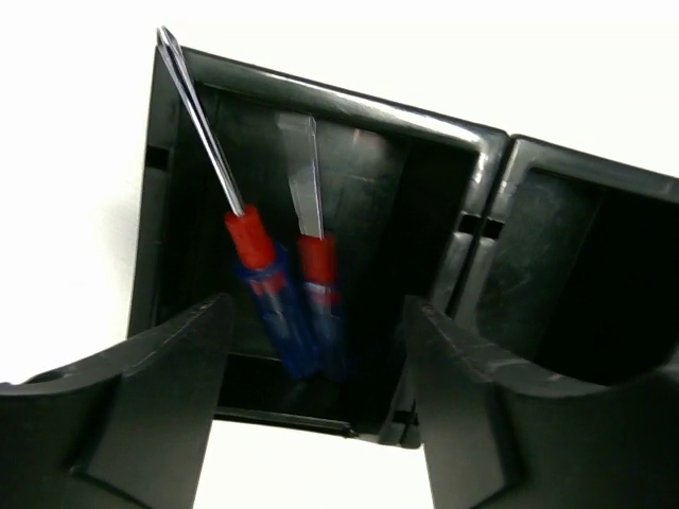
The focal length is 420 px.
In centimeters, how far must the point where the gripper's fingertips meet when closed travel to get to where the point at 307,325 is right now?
6.2

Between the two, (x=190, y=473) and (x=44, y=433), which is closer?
(x=44, y=433)

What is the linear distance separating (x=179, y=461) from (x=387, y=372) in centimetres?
11.0

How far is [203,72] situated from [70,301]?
171mm

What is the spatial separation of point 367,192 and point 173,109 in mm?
118

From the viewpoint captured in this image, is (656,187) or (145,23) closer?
(656,187)

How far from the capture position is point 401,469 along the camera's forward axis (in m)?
0.298

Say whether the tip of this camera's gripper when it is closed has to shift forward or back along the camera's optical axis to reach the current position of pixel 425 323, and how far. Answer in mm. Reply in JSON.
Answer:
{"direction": "back", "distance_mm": 34}

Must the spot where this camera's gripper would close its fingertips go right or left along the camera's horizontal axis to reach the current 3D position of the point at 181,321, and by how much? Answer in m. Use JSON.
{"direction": "left", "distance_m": 0.035}

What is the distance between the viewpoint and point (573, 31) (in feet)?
0.684

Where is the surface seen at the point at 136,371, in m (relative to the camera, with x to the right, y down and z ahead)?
(-0.038, 0.022, 0.080)

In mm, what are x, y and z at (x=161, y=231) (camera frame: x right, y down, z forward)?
(-58, -9, 143)

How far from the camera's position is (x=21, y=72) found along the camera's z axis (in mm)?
193

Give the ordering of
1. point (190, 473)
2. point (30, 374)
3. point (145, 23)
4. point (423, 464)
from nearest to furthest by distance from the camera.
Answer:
point (190, 473), point (145, 23), point (30, 374), point (423, 464)

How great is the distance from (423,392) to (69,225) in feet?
0.658

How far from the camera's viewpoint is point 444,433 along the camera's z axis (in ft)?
0.317

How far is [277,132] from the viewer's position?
0.686 feet

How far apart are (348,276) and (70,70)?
0.172 meters

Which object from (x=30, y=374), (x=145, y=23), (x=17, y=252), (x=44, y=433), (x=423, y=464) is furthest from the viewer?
(x=423, y=464)

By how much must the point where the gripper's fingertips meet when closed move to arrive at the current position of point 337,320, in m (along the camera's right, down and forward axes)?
(0.009, 0.015, 0.062)

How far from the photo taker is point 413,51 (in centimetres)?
20.5

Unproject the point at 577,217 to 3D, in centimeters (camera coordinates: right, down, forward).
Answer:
(14.5, -2.4, 24.3)

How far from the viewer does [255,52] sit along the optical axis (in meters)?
0.198

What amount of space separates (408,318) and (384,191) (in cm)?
10.1

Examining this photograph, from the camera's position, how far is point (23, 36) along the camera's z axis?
0.188 meters

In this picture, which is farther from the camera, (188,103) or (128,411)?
(188,103)

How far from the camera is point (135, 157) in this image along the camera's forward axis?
0.689ft
